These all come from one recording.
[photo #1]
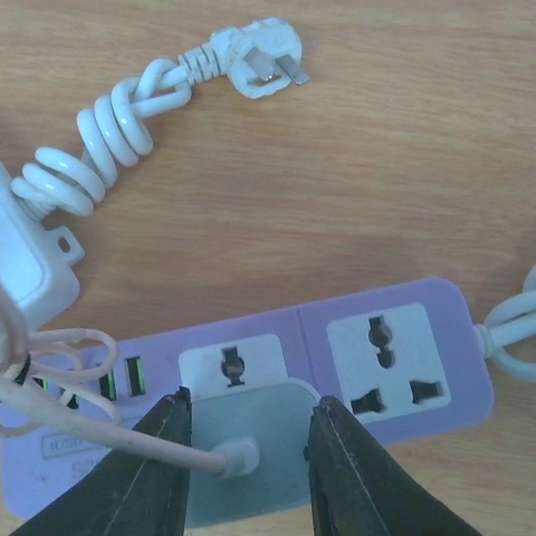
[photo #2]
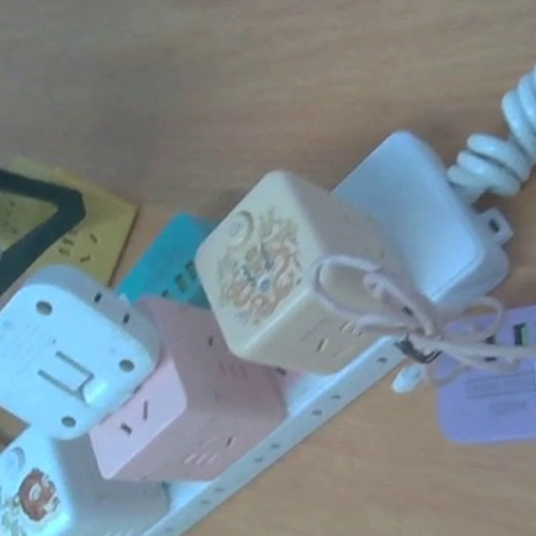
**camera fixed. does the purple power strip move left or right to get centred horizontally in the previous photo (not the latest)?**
Right.

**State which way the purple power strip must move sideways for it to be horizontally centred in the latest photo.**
Left.

